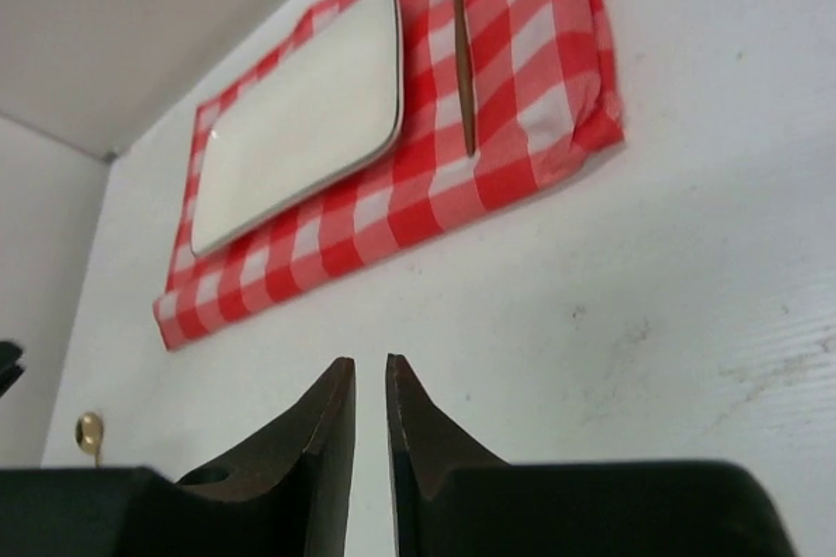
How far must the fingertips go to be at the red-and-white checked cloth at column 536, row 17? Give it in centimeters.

24.6cm

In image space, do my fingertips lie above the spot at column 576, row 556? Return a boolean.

true

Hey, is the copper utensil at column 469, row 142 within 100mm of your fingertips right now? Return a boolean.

false

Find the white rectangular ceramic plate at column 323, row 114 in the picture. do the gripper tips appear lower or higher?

lower

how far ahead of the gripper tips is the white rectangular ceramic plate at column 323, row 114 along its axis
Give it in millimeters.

311mm

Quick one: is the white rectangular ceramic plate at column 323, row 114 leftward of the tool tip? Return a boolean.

true

